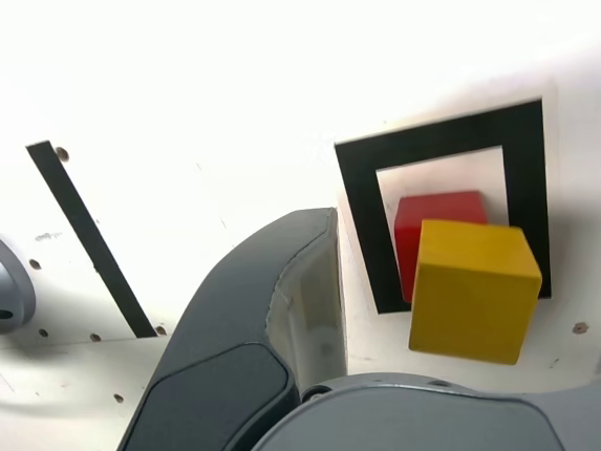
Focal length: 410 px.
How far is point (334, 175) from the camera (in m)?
0.22
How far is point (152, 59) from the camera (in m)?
0.21
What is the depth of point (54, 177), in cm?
25.7
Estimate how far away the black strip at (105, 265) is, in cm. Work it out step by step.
Actual span ≈ 14.9 cm
Opposite edges: (37, 143), (146, 337)
Span in pixels = √((146 − 37)² + (337 − 143)²) = 223 px
Distance from the camera = focal length × actual span ÷ span in pixels = 410 × 14.9 ÷ 223 = 27.4 cm
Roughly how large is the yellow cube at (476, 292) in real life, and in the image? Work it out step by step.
Actual span ≈ 5.3 cm
Opposite edges: (468, 358), (485, 224)
Span in pixels = √((485 − 468)² + (358 − 224)²) = 135 px
